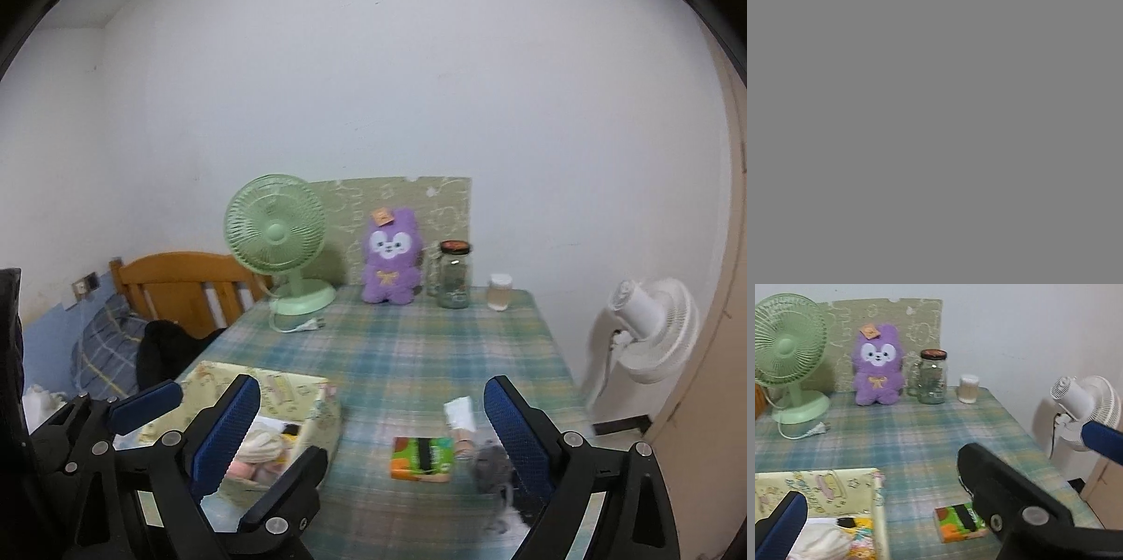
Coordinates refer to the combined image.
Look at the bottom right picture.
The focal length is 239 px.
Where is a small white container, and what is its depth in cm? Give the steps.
Position in the image: (968, 389)
Endpoints: (966, 404), (969, 374)
Apparent size = √((969 − 966)² + (404 − 374)²) = 30 px
True size ≈ 8.4 cm
Depth = focal length × true size / apparent size = 239 × 8.4 / 30 = 66.9 cm
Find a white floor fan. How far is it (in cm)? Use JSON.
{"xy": [1091, 402], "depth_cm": 63.7}
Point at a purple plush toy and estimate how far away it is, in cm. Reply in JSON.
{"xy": [878, 365], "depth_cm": 61.0}
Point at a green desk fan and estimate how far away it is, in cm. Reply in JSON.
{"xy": [783, 352], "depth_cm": 43.9}
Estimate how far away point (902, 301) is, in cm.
61.8
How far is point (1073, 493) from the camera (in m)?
0.361
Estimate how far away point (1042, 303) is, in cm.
64.6
